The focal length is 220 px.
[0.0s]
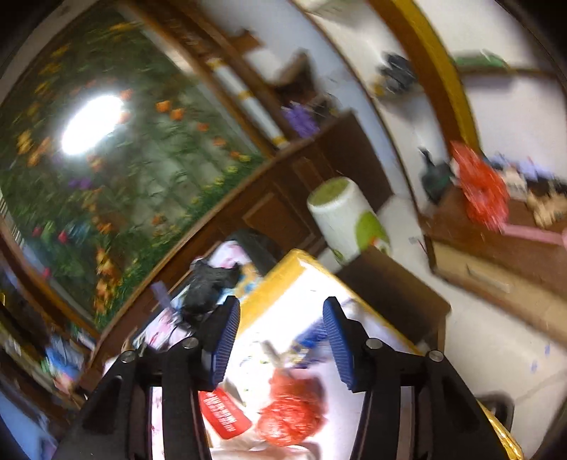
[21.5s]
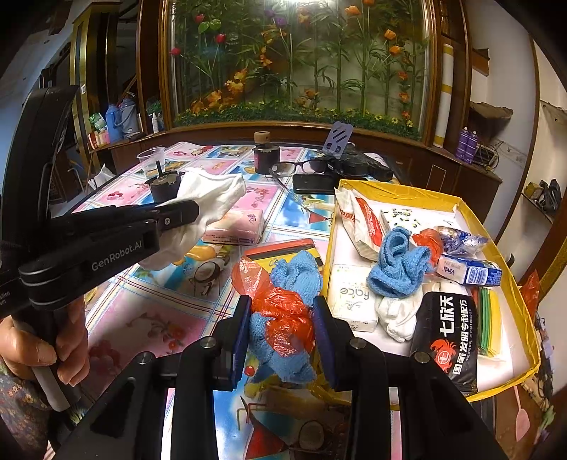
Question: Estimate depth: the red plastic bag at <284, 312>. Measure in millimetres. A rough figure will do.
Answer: 108mm

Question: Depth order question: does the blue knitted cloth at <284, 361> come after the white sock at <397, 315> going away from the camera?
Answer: nope

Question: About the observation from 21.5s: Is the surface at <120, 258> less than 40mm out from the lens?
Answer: nope

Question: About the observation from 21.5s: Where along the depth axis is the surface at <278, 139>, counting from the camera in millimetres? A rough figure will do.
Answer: 1258mm

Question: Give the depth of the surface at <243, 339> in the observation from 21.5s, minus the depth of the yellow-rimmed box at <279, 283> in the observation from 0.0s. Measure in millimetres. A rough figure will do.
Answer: -191mm

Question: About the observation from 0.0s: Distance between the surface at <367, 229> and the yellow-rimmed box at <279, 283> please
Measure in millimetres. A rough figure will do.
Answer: 917mm

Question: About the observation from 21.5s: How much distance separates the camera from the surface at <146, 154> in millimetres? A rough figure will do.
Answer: 452mm

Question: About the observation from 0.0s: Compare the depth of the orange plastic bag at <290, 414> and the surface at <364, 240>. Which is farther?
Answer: the surface at <364, 240>

